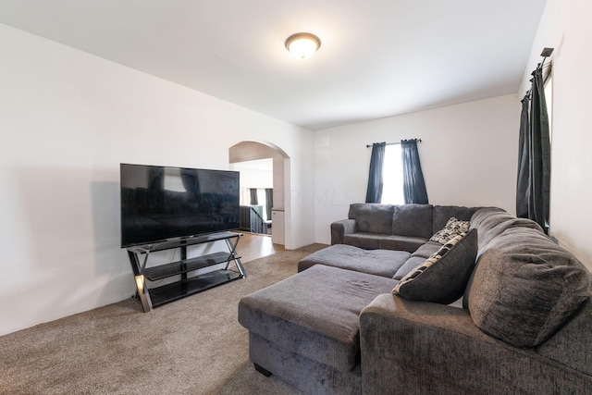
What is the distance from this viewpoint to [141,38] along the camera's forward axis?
2.20 metres

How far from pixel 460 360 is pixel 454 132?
4.00m

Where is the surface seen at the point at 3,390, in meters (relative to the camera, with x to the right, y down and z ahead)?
(-1.76, 1.16, 1.48)

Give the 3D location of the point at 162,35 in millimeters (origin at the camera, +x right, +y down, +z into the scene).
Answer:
(-1169, -1415, 2152)

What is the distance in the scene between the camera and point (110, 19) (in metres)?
1.97

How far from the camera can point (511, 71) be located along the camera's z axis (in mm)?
2861

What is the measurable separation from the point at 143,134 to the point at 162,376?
242 cm

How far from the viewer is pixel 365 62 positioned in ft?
8.52

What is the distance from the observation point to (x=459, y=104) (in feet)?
12.9

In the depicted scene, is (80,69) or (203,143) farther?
(203,143)

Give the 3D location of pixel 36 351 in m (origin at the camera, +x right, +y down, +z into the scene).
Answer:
(-1.93, 1.14, 1.83)

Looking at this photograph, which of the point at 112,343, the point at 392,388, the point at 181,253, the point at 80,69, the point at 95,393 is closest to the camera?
the point at 392,388

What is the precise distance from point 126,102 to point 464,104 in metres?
4.68

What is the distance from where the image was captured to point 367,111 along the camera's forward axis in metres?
4.23

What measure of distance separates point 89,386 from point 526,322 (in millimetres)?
2264

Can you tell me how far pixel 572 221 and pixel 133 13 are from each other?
10.6 ft

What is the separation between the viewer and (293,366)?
1398 mm

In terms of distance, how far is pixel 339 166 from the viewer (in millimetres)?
5168

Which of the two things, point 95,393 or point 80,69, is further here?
point 80,69

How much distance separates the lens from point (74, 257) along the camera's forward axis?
2.37m

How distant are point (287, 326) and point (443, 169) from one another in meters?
3.89

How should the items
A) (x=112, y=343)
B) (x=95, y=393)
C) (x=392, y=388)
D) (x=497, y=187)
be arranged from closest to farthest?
(x=392, y=388) < (x=95, y=393) < (x=112, y=343) < (x=497, y=187)

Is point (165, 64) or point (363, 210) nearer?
point (165, 64)
